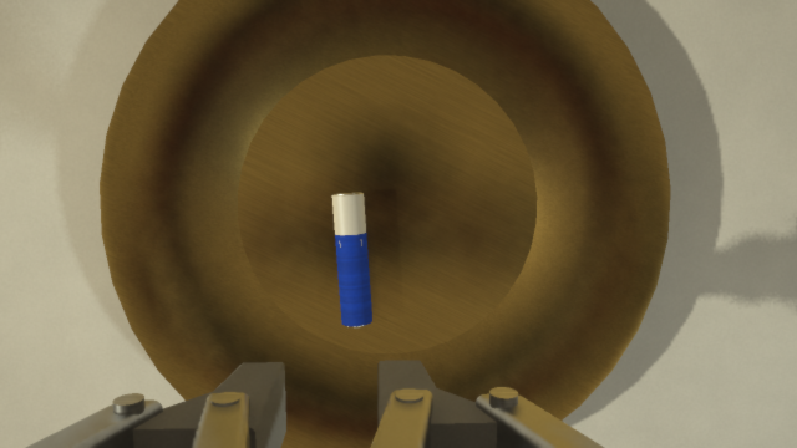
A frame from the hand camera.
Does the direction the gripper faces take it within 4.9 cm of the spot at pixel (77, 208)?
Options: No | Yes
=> No
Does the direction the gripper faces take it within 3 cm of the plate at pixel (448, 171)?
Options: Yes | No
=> No
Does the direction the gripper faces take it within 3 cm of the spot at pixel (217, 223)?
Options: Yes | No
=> No
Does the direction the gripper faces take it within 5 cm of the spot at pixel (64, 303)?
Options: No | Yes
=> No
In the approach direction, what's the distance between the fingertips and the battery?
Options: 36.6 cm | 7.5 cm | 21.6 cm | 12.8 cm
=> 7.5 cm
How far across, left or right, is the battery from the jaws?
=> Right: 0.1 cm.
